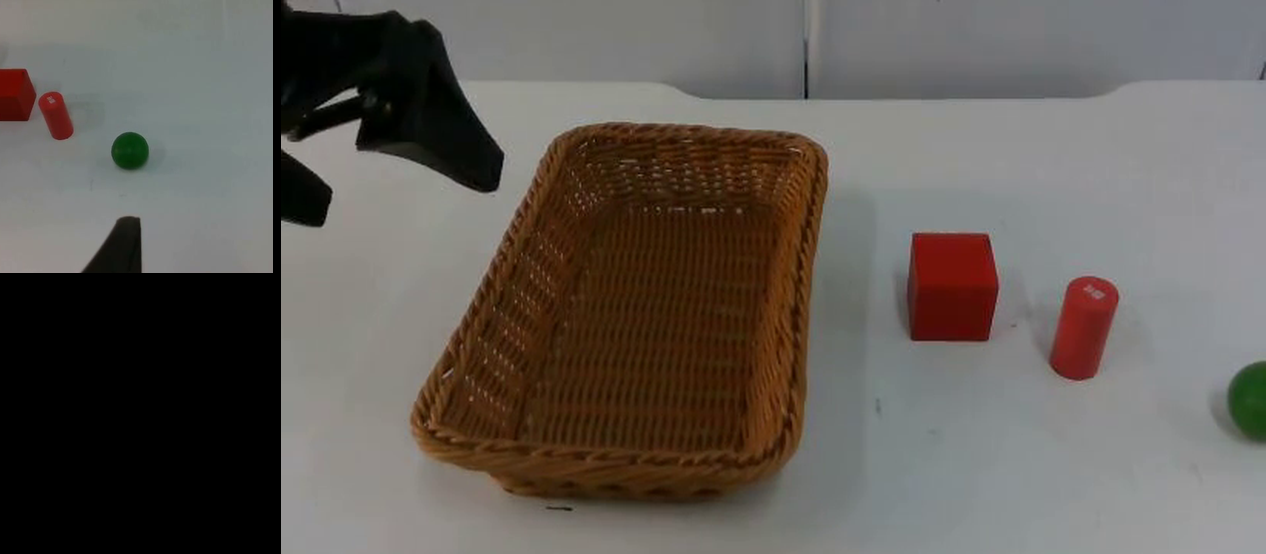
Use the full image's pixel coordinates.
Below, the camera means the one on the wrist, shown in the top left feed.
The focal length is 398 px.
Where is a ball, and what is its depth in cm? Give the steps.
Position in the image: (130, 150)
Opposite edges: (110, 150), (149, 150)
Size in the image = 149 − 110 = 39 px
Actual size ≈ 4.3 cm
Depth = focal length × actual size ÷ size in the image = 398 × 4.3 ÷ 39 = 43.9 cm
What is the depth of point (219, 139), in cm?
49.3
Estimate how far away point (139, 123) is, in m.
0.515
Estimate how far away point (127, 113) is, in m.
0.527
